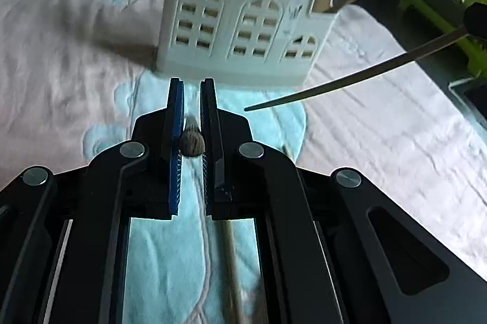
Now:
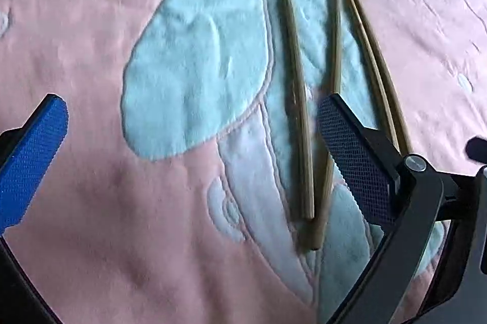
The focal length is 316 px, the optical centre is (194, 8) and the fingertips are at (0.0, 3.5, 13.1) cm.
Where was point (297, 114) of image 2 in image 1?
[234, 316]
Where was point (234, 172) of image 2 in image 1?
out of view
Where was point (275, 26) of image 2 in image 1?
[212, 235]
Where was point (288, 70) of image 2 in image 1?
[224, 279]
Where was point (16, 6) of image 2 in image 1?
out of view
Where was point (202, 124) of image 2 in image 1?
out of view
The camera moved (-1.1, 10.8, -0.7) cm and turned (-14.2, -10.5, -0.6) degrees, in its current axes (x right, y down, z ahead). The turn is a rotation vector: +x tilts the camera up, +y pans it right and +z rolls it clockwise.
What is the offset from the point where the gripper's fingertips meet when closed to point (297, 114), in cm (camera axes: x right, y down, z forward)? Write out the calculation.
In image 1: (234, 316)
Lens distortion: too large to triangulate
Estimated depth ≈ 18.3 cm
Right of the camera ≈ 6.5 cm
Down from the camera ≈ 6.7 cm
From the fingertips = (right, down, depth) − fingertips = (6.5, 6.7, 18.3) − (0.0, 3.5, 13.1) = (6.5, 3.2, 5.2) cm
Between the fingers? no
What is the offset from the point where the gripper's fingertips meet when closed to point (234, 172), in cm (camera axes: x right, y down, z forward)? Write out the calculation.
In image 1: out of view, so can't triangulate
Estimated depth ≈ 15.4 cm
Right of the camera ≈ 2.2 cm
Down from the camera ≈ 9.0 cm
From the fingertips = (right, down, depth) − fingertips = (2.2, 9.0, 15.4) − (0.0, 3.5, 13.1) = (2.2, 5.5, 2.3) cm
Between the fingers? no
